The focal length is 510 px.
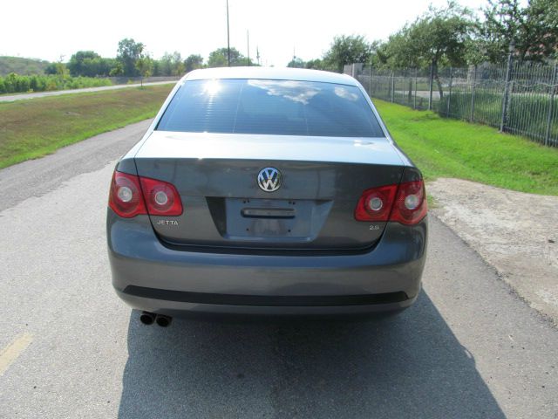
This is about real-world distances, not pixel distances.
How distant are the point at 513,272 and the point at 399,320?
1554 millimetres

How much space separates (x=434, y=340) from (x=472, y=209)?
390 cm

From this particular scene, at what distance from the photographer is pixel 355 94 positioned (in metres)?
3.90

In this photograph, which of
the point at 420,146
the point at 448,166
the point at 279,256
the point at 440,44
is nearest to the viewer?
the point at 279,256

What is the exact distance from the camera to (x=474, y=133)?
47.6 ft

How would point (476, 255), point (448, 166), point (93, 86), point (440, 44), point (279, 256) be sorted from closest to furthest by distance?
point (279, 256), point (476, 255), point (448, 166), point (440, 44), point (93, 86)

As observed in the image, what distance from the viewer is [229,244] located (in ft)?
8.94

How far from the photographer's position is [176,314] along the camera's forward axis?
9.20 ft

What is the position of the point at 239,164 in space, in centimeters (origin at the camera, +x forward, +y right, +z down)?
(268, -21, -24)

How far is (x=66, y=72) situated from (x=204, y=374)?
85176 millimetres

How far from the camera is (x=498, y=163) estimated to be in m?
10.8

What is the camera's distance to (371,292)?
109 inches

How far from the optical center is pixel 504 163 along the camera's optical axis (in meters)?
10.6

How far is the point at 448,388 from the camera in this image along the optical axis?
2.89 m

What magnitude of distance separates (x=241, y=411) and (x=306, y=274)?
80 centimetres

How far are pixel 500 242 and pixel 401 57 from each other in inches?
803

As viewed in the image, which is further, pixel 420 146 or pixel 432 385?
pixel 420 146

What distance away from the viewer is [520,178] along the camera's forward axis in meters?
9.48

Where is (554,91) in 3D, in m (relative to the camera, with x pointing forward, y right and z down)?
(11.17, 6.05, -2.59)

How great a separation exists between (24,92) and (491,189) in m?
56.2

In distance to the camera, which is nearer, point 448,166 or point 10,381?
point 10,381

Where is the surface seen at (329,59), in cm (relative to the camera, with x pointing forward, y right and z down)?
(5041, 496, -1478)

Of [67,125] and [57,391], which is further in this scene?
[67,125]
